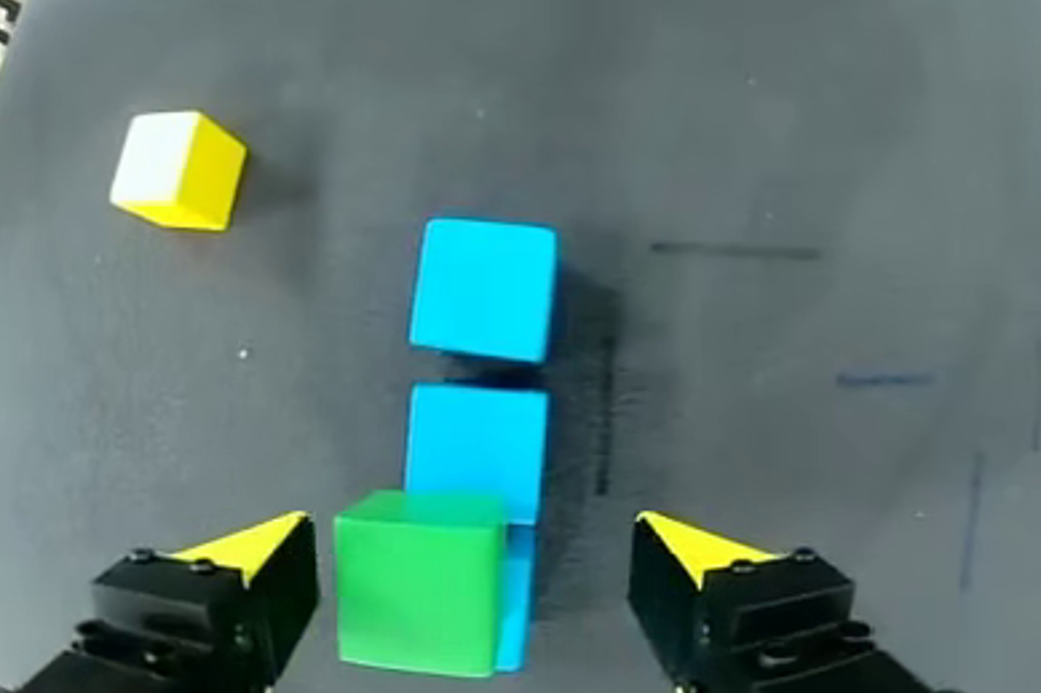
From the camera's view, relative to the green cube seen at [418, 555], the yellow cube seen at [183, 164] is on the left.
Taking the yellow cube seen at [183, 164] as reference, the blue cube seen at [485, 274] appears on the right side in the photo.
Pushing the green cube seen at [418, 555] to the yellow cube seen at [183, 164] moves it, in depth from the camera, farther
